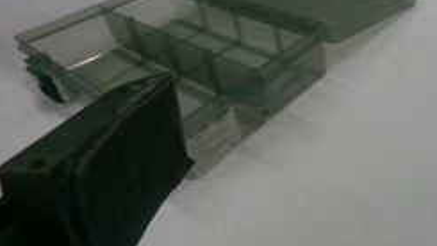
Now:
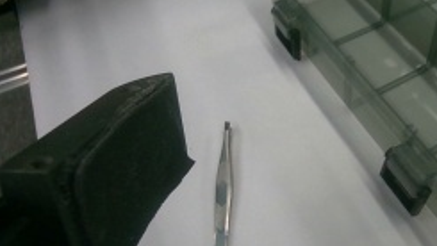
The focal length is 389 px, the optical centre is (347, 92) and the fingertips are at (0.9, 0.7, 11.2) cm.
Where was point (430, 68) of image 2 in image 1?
[181, 78]
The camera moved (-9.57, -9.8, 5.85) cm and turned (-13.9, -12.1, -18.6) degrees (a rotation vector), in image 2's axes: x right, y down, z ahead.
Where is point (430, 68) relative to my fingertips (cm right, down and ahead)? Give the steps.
In image 1: (181, 78)
Lens distortion: small
Without the rotation = (181, 78) rotated by (13.9, 12.1, 18.6) degrees = (292, -54)
Parallax in x = 292 - 430 = -138 px
Pixels from centre = 292 - 347 = -55 px
Depth = (focal length · move right - pixels from centre · move ahead) / parallax = (389 · (-9.57) - (-55) · 5.85) / (-138) = (-3722.73 - (-321.75)) / (-138) = -3400.98 / (-138) = 24.6 cm
Right of the camera = (x - centre x) · depth / focal length = (430 - 347) · 24.6 / 389 = 5.2 cm
Down from the camera = (y - centre y) · depth / focal length = (68 - 92) · 24.6 / 389 = -1.5 cm
From the fingertips = (right, down, depth) - fingertips = (5.2, -1.5, 24.6) - (0.9, 0.7, 11.2) = (4.3, -2.2, 13.4) cm
Between the fingers? no
